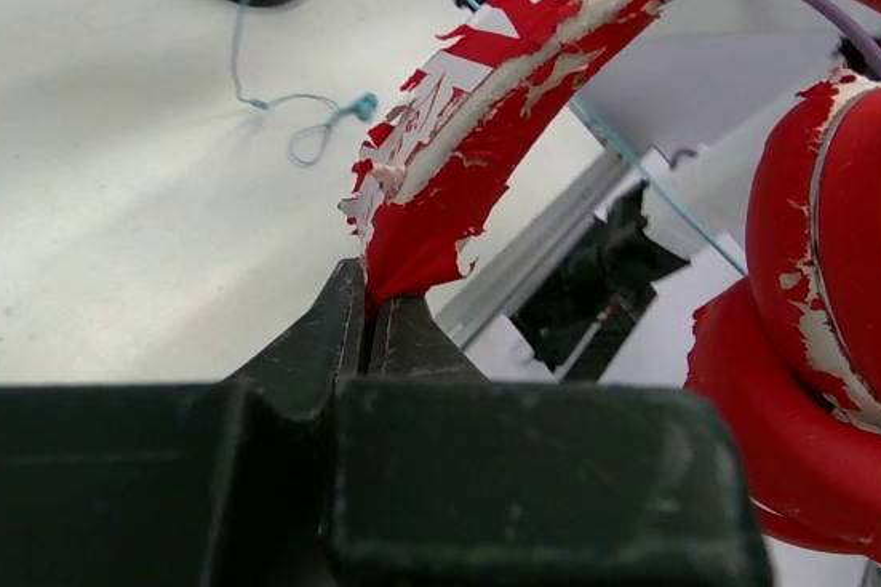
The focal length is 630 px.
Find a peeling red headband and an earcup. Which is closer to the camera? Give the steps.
Peeling red headband: pixel (448, 179), depth: about 10.7 cm
Earcup: pixel (840, 283), depth: about 14.1 cm
Depths: 10.7 < 14.1
Closer to the camera: peeling red headband
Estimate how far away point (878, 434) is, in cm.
15.0
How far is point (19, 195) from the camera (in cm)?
45.7
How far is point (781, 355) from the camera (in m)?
0.160
